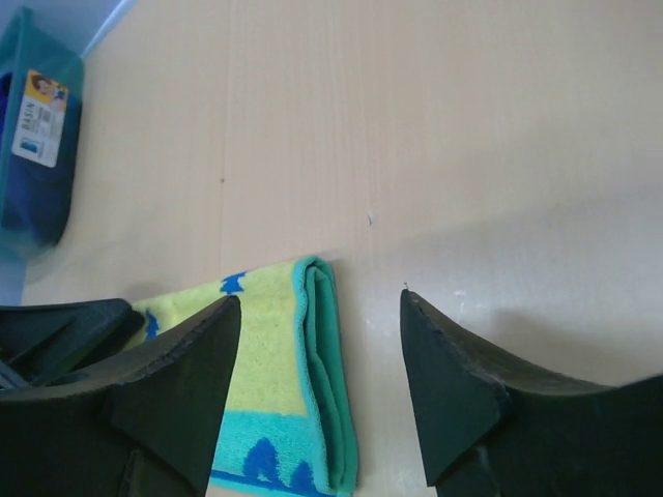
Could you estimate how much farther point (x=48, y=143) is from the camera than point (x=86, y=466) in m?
0.472 meters

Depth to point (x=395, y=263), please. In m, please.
0.215 meters

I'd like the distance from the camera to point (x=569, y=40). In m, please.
0.179 meters

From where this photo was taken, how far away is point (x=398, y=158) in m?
0.226 meters

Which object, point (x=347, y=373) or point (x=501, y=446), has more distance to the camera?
point (x=347, y=373)

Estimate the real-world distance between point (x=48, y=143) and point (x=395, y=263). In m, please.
0.538 meters

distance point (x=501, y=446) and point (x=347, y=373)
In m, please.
0.164 meters

